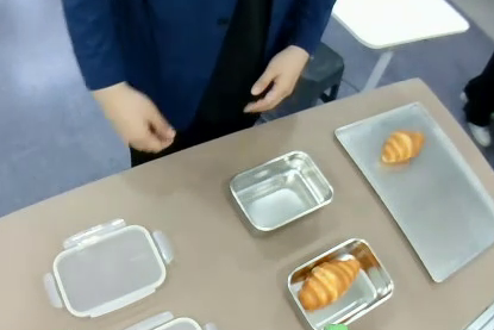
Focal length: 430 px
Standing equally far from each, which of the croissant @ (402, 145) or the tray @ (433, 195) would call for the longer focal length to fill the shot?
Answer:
The croissant.
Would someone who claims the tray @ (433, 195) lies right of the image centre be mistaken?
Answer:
No.
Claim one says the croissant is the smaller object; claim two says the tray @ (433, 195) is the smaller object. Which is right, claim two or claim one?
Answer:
Claim one.
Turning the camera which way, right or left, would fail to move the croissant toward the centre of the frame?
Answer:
Left.
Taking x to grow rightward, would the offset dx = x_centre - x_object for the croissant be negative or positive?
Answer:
Negative.
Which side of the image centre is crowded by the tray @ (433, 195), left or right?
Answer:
Right.
